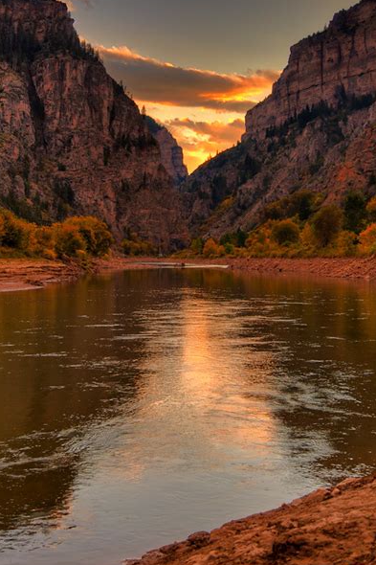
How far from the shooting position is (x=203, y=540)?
6.79m

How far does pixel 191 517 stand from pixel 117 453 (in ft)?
10.5

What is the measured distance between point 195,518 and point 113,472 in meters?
2.36

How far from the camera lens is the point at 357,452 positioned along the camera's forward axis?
1091 cm

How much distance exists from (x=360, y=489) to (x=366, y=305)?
35.1 m

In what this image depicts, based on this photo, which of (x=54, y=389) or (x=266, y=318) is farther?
(x=266, y=318)

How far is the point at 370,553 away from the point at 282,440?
6609 mm

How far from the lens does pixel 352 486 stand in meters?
8.15

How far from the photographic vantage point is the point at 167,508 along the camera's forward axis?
27.2ft

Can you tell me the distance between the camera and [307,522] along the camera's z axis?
6.26 m

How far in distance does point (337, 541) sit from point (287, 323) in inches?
1038

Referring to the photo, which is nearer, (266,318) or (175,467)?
(175,467)

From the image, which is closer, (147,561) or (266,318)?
(147,561)

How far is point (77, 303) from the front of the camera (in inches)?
1702

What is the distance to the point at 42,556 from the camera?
22.2 feet

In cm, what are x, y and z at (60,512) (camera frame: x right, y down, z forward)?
(-191, 346, 810)

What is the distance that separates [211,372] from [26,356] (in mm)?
7621

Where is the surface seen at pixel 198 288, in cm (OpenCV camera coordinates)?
(119, 74, 6237)

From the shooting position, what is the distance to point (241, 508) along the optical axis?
27.0ft

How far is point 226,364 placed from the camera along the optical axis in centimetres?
2000

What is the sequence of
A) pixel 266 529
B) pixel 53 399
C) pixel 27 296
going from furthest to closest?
1. pixel 27 296
2. pixel 53 399
3. pixel 266 529

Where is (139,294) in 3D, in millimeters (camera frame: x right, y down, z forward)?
(-4879, 1222, 54750)

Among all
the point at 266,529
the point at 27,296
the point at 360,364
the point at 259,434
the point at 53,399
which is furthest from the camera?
the point at 27,296
